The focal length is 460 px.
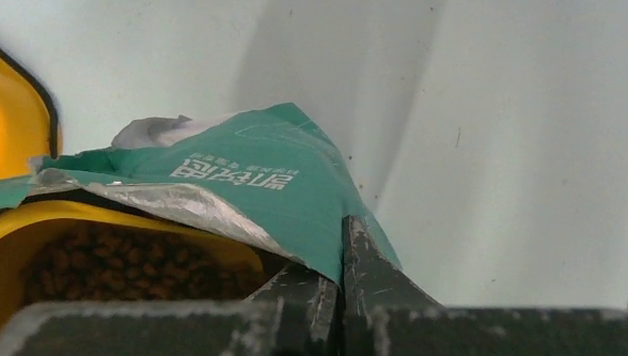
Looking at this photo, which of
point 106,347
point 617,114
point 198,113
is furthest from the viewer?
point 617,114

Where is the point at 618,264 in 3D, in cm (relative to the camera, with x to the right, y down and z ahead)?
(36.0, 10.2, 51.7)

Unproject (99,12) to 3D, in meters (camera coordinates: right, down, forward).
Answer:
(-0.232, -0.181, 0.511)

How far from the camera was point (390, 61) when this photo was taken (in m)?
0.532

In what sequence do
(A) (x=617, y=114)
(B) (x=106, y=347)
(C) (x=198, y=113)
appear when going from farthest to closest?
(A) (x=617, y=114), (C) (x=198, y=113), (B) (x=106, y=347)

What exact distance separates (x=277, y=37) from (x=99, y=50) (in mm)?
190

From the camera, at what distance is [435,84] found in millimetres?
533

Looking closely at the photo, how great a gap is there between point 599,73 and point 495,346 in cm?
64.9

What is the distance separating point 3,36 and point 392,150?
0.429 m

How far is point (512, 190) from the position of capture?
51.9 centimetres

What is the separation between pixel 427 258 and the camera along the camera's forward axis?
1.631ft

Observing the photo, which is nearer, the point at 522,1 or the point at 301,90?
the point at 301,90

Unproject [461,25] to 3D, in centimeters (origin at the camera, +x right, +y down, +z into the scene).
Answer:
(18.2, -18.8, 55.0)

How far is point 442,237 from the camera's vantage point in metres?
0.502

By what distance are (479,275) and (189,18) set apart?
1.412 ft

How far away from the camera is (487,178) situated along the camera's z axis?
0.519m

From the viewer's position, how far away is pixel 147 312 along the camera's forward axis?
0.117 ft

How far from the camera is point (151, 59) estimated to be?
1.663 feet

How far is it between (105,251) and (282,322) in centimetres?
14.0

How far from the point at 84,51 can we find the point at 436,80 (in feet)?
1.279

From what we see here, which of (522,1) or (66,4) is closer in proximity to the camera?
(66,4)

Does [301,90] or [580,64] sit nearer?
[301,90]

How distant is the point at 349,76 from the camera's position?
20.66 inches
